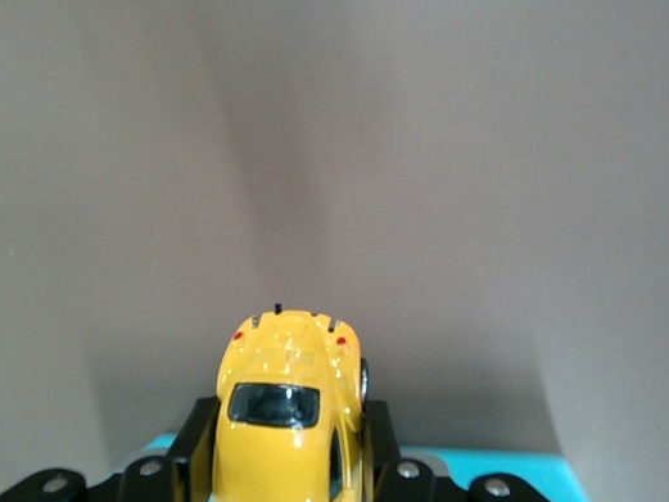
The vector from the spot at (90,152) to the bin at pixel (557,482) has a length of 14.6 inches.
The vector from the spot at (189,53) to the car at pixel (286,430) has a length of 10.4 inches.
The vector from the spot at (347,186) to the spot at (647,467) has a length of 10.1 inches.
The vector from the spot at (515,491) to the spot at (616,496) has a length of 10.9 inches.
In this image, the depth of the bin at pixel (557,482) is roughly 11.5 inches.
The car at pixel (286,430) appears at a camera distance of 5.6 inches.
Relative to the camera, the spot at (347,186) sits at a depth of 12.4 inches.
